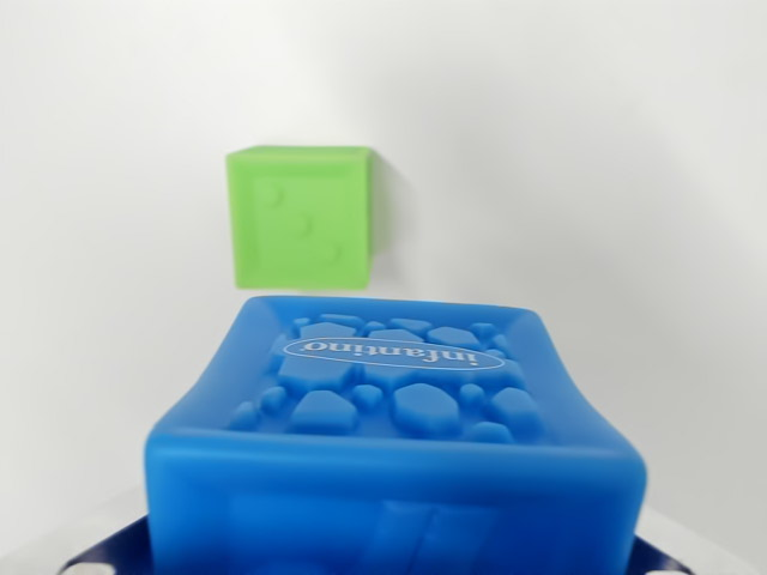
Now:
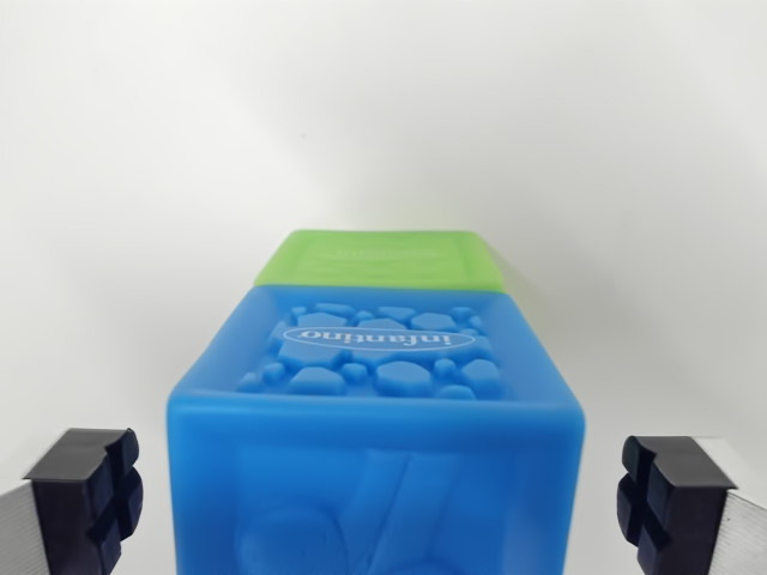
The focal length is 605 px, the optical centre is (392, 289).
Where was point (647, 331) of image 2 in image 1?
[481, 211]
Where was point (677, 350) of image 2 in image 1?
[501, 223]
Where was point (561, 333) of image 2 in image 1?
[427, 213]
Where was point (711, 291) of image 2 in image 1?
[518, 184]
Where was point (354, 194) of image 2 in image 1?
[292, 123]
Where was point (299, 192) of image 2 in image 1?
[258, 122]
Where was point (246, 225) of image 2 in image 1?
[226, 144]
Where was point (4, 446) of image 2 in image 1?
[73, 292]
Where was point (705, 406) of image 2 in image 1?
[522, 261]
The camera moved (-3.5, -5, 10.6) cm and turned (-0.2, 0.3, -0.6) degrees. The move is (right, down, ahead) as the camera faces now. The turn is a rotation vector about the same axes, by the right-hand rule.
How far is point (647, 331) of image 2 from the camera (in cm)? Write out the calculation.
Match in image 1: (481, 211)
Lens distortion: small
Without the rotation = (481, 211) rotated by (0.2, -0.3, 0.6) degrees = (479, 210)
Parallax in x = 479 - 647 = -168 px
Pixels from centre = 479 - 392 = 87 px
Depth = (focal length · move right - pixels from centre · move ahead) / parallax = (605 · (-3.5) - 87 · 10.6) / (-168) = (-2117.5 - 922.2) / (-168) = -3039.7 / (-168) = 18.1 cm
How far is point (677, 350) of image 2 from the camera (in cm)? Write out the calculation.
Match in image 1: (501, 223)
Lens distortion: small
Without the rotation = (501, 223) rotated by (0.2, -0.3, 0.6) degrees = (498, 222)
Parallax in x = 498 - 677 = -179 px
Pixels from centre = 498 - 392 = 106 px
Depth = (focal length · move right - pixels from centre · move ahead) / parallax = (605 · (-3.5) - 106 · 10.6) / (-179) = (-2117.5 - 1123.6) / (-179) = -3241.1 / (-179) = 18.1 cm
